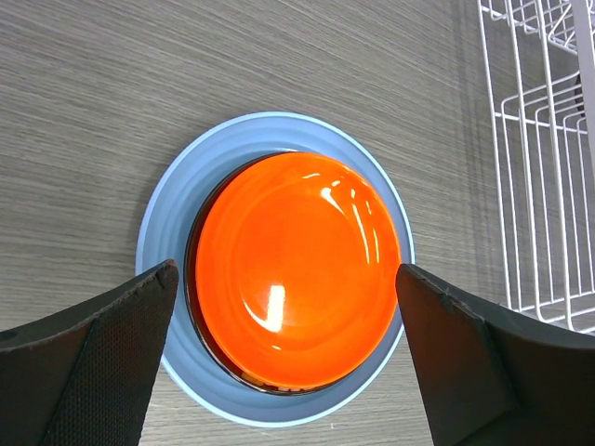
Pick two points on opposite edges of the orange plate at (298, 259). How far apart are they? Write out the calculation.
Actual size ≈ 14.7 cm
Opposite edges: (287, 386), (308, 153)
Apparent size = sqrt((308 - 287)^2 + (386 - 153)^2) = 234 px
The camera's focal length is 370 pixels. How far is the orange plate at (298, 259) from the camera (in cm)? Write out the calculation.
Depth = focal length * actual size / apparent size = 370 * 14.7 / 234 = 23.2 cm
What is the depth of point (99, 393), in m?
0.088
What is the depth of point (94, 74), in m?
0.215
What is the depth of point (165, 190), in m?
0.202
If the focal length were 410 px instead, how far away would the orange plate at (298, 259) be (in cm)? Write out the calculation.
Depth = focal length * actual size / apparent size = 410 * 14.7 / 234 = 25.8 cm
